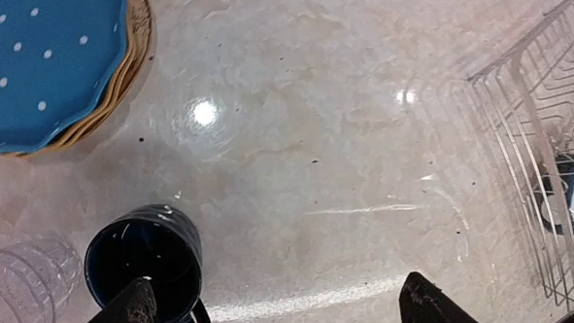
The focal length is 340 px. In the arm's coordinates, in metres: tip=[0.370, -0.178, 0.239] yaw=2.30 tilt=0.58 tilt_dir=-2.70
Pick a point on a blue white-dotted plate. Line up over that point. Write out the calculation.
Blue white-dotted plate: at (44, 36)
Where the gripper would land: (231, 203)
Error right in the image ~ -0.165 m
Error up in the image ~ 0.143 m
Image right, in the arm's axes = (cos(yaw), sin(yaw)) = (cos(2.30), sin(2.30)) = (-0.666, 0.746)
Image up, in the arm's axes = (-sin(yaw), cos(yaw)) = (-0.746, -0.666)
Move = error right * image right + error up * image up = -0.165 * (-0.666, 0.746) + 0.143 * (-0.746, -0.666) = (0.003, -0.218) m
Target = tip + move = (0.370, -0.178) + (0.003, -0.218) = (0.373, -0.396) m
Distance to move = sqrt(0.003**2 + (-0.218)**2) = 0.218 m
Lined up before the move (within 0.02 m)? 0.218 >= 0.02, so no
